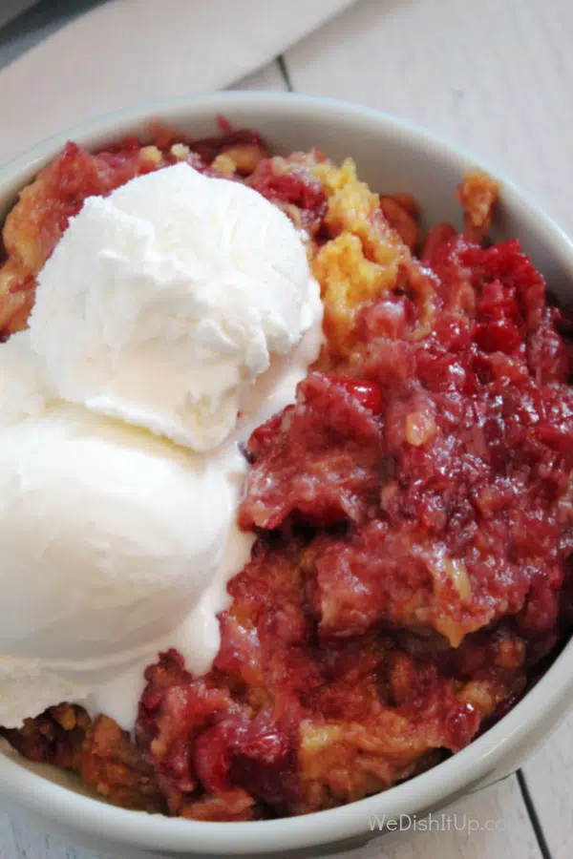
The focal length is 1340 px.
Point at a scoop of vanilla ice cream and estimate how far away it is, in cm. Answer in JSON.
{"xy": [173, 303], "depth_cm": 22.9}
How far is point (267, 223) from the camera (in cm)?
24.5
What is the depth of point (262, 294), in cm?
23.7
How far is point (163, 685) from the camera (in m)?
0.231
